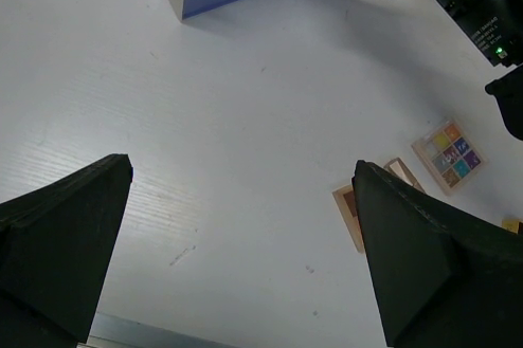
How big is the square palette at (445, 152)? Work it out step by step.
True size ≈ 6.2 cm
Edge pixels: (433, 134), (465, 179)
Size in pixels = √((465 - 433)² + (179 - 134)²) = 55 px
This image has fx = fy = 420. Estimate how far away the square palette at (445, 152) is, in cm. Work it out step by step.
Distance = focal length · true size / size in pixels = 420 · 6.2 / 55 = 47.3 cm
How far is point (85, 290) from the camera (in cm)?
11.4
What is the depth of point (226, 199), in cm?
40.6
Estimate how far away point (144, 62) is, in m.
0.424
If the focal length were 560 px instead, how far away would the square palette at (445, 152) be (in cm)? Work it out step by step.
Distance = focal length · true size / size in pixels = 560 · 6.2 / 55 = 63.1 cm
